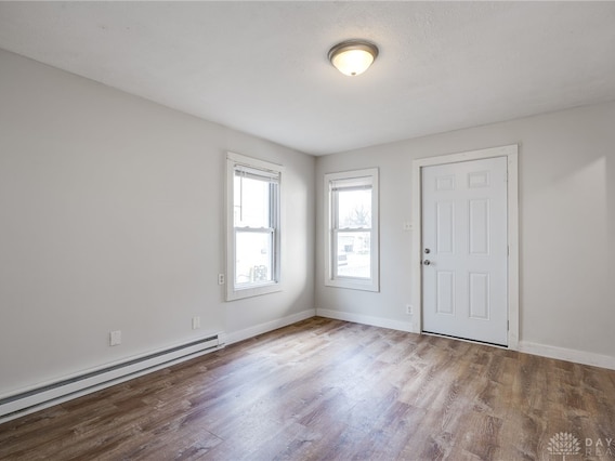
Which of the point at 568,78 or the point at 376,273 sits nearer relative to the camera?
the point at 568,78

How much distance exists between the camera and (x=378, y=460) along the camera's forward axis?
186 cm

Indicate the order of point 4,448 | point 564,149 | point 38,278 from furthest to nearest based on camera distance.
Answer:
point 564,149, point 38,278, point 4,448

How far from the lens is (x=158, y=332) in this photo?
3.27m

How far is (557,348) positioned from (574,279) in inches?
29.3

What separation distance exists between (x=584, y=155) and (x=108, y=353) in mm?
4845

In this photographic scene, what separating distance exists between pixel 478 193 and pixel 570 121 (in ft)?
3.60

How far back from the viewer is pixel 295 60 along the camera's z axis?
2.43 metres

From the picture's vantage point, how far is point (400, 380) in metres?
2.88

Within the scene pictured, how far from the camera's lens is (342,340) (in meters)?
3.98

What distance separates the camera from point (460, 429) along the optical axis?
2.13 m

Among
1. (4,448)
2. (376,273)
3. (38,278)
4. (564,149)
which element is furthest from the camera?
(376,273)

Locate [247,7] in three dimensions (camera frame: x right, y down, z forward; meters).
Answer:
(-0.34, -1.27, 1.88)

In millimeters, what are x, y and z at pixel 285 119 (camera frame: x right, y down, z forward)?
(-241, -1239, 3681)

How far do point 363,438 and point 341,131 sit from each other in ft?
10.6

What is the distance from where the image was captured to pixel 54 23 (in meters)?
2.10

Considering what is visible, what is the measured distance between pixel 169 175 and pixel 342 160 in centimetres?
257

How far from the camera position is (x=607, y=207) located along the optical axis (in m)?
3.05

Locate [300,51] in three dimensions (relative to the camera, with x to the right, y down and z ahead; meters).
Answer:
(-0.05, -1.26, 2.32)

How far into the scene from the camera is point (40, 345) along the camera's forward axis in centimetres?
255

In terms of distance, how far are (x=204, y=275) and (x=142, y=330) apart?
805 mm

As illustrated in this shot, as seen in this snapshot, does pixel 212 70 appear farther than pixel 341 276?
No

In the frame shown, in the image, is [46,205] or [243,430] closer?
[243,430]
